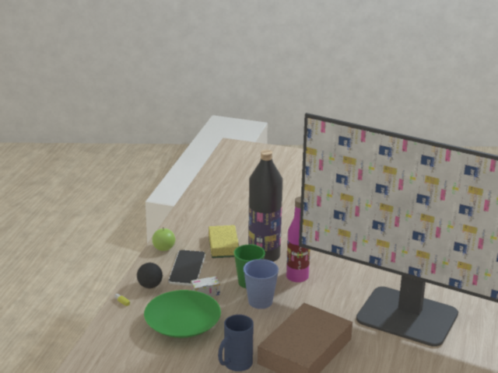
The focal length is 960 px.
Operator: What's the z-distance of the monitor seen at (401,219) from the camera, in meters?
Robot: 2.24 m
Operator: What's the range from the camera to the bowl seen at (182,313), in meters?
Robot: 2.35 m
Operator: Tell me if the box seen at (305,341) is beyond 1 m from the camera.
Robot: yes
